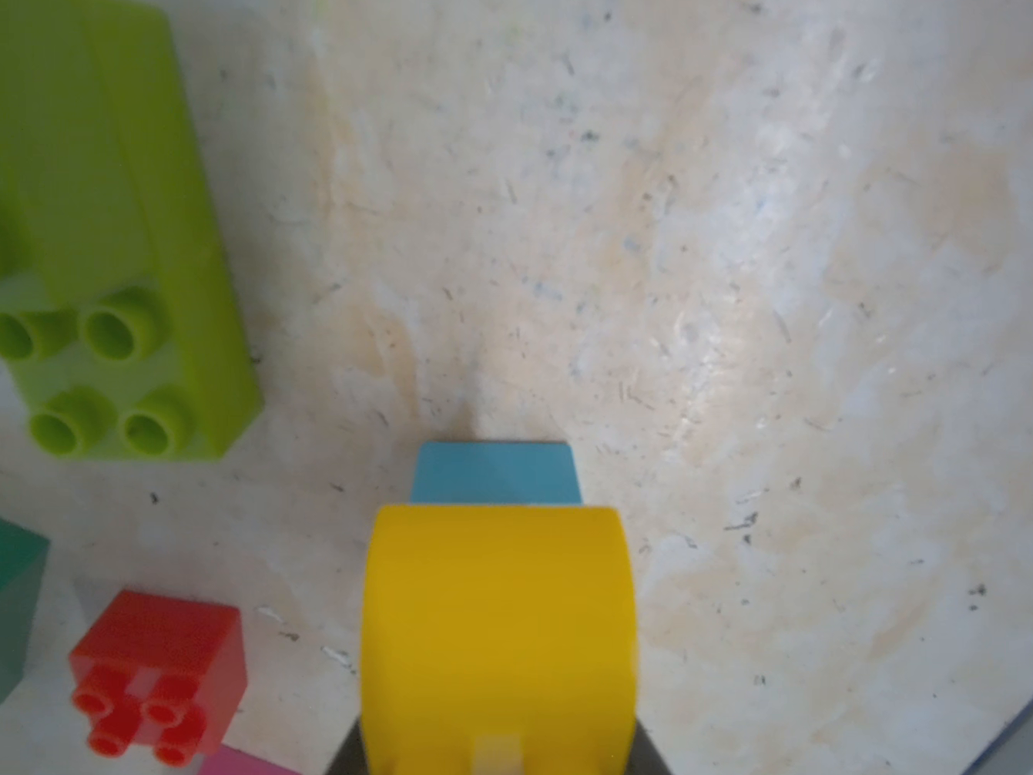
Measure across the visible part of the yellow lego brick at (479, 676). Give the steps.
Real span ≈ 3.4 cm
Opposite edges: (360, 676), (635, 676)
Span in pixels = 635 − 360 = 275 px
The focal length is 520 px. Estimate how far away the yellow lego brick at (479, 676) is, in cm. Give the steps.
Distance from the camera = focal length × real span / span in pixels = 520 × 3.4 / 275 = 6.4 cm
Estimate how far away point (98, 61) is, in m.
0.064
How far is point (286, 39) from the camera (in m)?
0.075
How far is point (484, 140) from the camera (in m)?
0.080
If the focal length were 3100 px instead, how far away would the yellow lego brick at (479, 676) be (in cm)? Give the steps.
Distance from the camera = focal length × real span / span in pixels = 3100 × 3.4 / 275 = 38.3 cm
